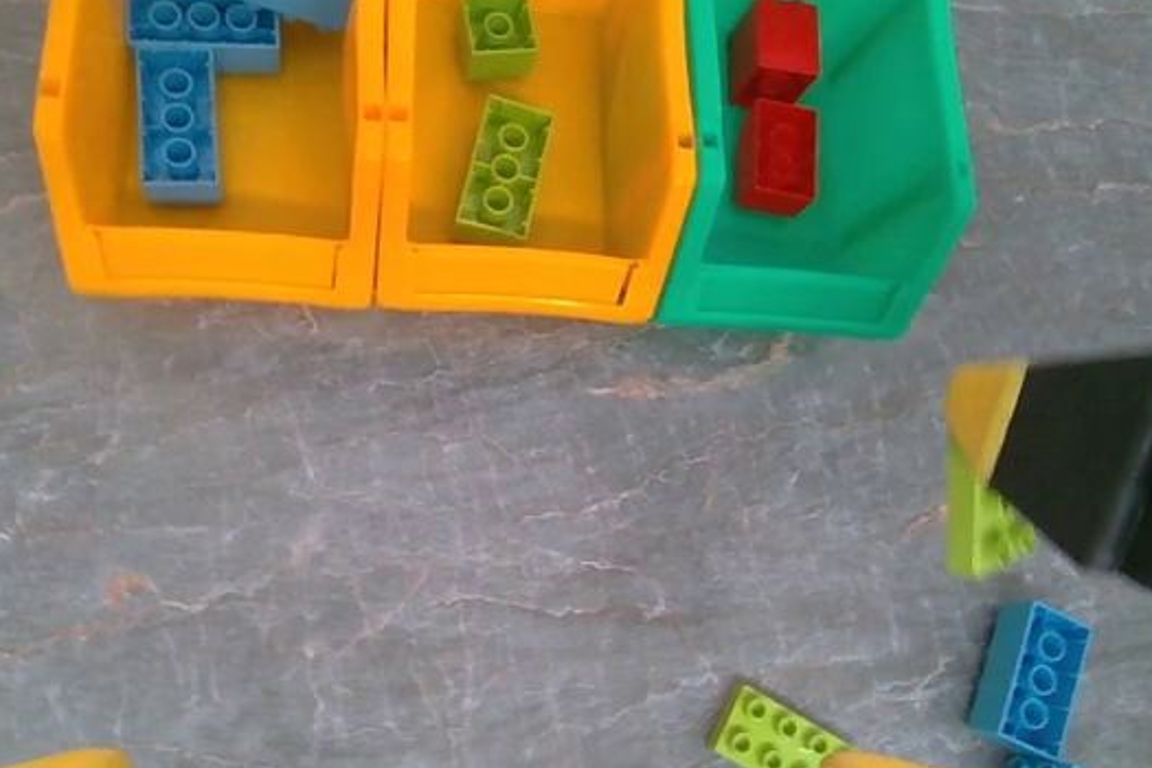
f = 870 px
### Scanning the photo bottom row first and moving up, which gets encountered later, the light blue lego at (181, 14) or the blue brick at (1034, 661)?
the light blue lego

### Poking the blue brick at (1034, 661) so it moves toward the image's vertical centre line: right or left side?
right

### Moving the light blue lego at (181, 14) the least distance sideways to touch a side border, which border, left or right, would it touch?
left

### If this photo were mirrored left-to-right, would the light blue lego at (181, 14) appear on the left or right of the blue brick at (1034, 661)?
right

